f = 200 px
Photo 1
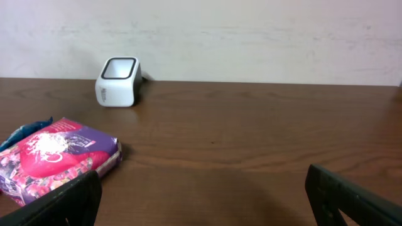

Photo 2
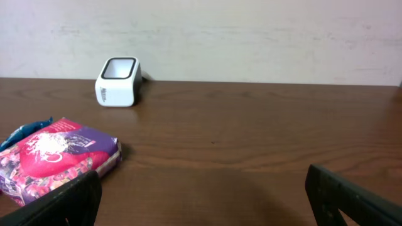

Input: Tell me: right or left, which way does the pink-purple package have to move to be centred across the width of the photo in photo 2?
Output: Right
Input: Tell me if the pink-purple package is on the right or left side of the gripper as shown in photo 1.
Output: Left
